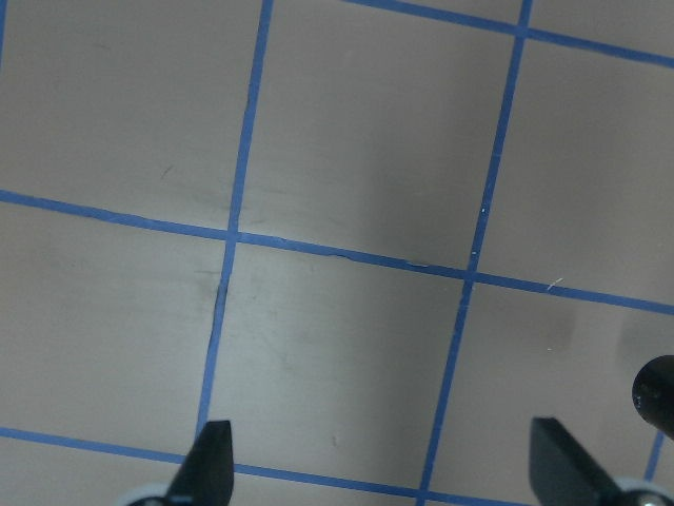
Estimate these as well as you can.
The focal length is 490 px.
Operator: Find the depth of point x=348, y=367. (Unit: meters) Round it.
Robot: 0.50 meters
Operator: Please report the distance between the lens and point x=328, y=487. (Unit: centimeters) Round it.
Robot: 51 centimeters
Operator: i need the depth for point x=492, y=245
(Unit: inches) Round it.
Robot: 19 inches
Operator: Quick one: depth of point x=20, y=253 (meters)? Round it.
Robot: 0.47 meters
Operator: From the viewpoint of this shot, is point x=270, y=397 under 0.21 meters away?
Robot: No
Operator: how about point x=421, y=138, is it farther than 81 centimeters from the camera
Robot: No
